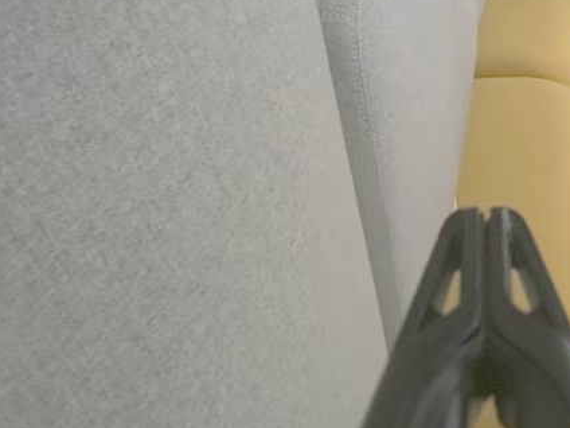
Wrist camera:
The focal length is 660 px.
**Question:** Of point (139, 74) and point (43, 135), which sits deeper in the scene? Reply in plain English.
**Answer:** Of the pair point (139, 74) and point (43, 135), the one farther out is point (139, 74).

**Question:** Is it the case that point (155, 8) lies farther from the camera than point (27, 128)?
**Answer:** yes

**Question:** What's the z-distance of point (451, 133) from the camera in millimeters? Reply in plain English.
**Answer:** The camera is separated from point (451, 133) by 1058mm.

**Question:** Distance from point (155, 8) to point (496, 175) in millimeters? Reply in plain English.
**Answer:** Point (155, 8) lies at a distance from point (496, 175) of about 1198mm.

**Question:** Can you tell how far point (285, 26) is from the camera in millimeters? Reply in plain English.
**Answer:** The z-distance from the camera to point (285, 26) is 344mm.

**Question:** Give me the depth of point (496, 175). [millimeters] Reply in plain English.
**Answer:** Along the camera's viewing axis, point (496, 175) is 1333mm out.

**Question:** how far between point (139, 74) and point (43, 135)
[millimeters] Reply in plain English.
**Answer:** The real-world distance between point (139, 74) and point (43, 135) is approximately 45mm.

